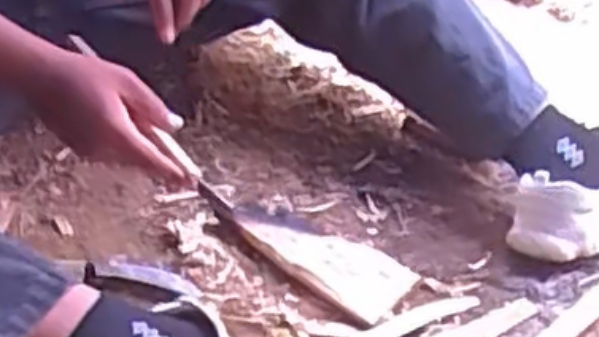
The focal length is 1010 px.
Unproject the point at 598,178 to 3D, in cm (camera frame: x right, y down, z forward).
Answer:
(30.8, 1.0, 102.8)

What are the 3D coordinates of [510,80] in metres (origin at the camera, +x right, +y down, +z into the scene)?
(0.223, -0.093, 1.061)

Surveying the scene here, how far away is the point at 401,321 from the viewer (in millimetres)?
949

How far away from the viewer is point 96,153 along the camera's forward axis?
90.2 cm

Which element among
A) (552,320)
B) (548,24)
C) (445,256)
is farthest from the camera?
(548,24)

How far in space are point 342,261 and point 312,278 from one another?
0.04m

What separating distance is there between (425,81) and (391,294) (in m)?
0.27

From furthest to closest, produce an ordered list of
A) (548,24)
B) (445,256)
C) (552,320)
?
(548,24), (445,256), (552,320)

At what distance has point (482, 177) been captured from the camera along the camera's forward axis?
1.16 m

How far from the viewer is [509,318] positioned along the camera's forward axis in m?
0.95

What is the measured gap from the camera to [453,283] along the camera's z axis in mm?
1006

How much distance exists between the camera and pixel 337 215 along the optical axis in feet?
3.48

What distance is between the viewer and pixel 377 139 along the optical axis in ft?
3.87

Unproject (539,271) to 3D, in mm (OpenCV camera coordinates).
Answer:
(242, 103, 1002)

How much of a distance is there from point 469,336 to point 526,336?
5.3 cm

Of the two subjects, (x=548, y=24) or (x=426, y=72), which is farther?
(x=548, y=24)

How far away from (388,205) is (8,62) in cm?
42.7

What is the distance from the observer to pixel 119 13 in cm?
104.0

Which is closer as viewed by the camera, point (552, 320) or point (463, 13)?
point (552, 320)

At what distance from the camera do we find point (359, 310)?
37.63 inches

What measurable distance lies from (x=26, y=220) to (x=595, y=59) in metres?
1.05

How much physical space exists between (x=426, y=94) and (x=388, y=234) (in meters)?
0.18
